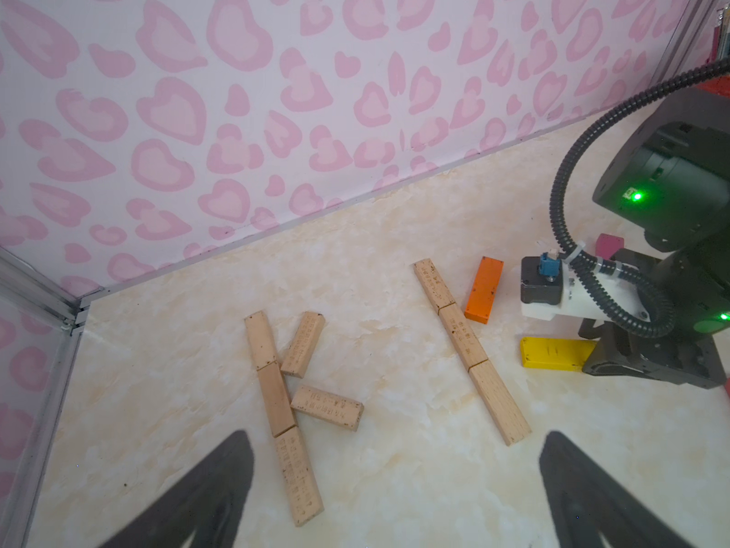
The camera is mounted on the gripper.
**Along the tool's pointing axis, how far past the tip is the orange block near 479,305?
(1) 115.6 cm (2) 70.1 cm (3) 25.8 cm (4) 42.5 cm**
3

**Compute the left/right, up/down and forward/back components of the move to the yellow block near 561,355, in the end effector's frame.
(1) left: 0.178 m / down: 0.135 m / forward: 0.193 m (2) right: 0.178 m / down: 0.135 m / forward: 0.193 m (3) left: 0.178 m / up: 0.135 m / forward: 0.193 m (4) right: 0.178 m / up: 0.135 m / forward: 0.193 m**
2

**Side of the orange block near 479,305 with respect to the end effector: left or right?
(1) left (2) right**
2

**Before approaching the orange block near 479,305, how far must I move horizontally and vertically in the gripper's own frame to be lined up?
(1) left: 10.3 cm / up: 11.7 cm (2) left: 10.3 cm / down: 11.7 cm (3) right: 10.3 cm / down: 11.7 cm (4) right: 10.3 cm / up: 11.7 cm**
3

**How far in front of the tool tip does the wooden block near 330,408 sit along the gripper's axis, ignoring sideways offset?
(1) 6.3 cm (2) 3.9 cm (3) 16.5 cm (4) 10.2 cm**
3

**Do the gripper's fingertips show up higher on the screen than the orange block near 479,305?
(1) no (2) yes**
1

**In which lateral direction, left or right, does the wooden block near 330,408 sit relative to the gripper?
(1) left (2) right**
1

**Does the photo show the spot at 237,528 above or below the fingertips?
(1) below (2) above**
1

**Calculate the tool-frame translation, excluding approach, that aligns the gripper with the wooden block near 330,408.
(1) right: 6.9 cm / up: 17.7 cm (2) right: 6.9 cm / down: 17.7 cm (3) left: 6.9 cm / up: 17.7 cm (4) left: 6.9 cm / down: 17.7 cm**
4

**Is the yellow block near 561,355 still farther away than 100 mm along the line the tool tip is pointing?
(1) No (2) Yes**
2

